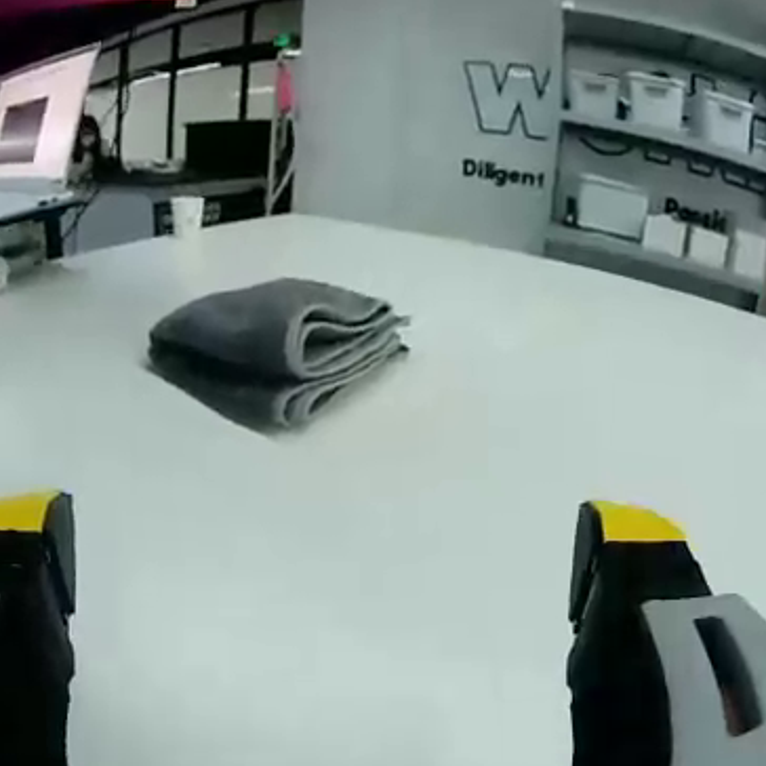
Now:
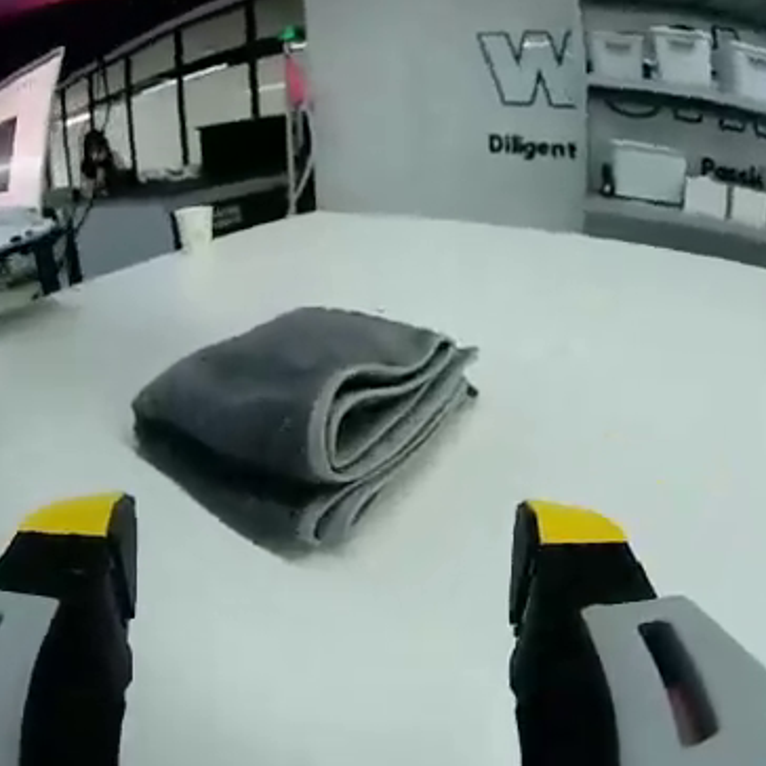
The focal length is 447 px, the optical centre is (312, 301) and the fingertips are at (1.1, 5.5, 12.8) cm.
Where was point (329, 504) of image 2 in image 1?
[295, 391]
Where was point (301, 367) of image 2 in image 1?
[283, 306]
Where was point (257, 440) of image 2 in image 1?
[250, 347]
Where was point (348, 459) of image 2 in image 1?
[310, 365]
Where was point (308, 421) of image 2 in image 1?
[286, 332]
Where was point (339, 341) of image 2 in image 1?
[310, 296]
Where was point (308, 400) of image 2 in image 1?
[286, 320]
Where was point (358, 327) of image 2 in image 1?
[324, 290]
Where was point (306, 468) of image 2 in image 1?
[283, 363]
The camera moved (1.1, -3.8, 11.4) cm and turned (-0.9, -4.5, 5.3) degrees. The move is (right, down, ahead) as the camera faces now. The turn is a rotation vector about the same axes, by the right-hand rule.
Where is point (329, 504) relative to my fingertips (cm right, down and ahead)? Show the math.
Same point in image 1: (295, 391)
Lens distortion: too large to triangulate
Depth ≈ 19.7 cm
Right of the camera ≈ 0.8 cm
Down from the camera ≈ 9.7 cm
Offset = (right, down, depth) - fingertips = (0.8, 9.7, 19.7) - (1.1, 5.5, 12.8) = (-0.3, 4.2, 6.9) cm
If I closed now, would that point be between the fingertips? no
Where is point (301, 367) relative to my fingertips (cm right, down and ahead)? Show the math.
Same point in image 1: (283, 306)
Lens distortion: small
Without the rotation = (283, 306) rotated by (0.9, 4.5, -5.3) degrees = (318, 300)
Shift in y = 300 - 367 = -67 px
Pixels from centre = 300 - 301 = -1 px
Depth = (focal length · move down - pixels from centre · move ahead) / shift = (447 · (-3.8) - (-1) · 11.4) / (-67) = (-1698.6 - (-11.4)) / (-67) = -1687.2 / (-67) = 25.2 cm
Right of the camera = (x - centre x) · depth / focal length = (301 - 312) · 25.2 / 447 = -0.6 cm
Down from the camera = (y - centre y) · depth / focal length = (367 - 301) · 25.2 / 447 = 3.7 cm
Offset = (right, down, depth) - fingertips = (-0.6, 3.7, 25.2) - (1.1, 5.5, 12.8) = (-1.7, -1.8, 12.4) cm
If I closed now, would that point be between the fingertips? no
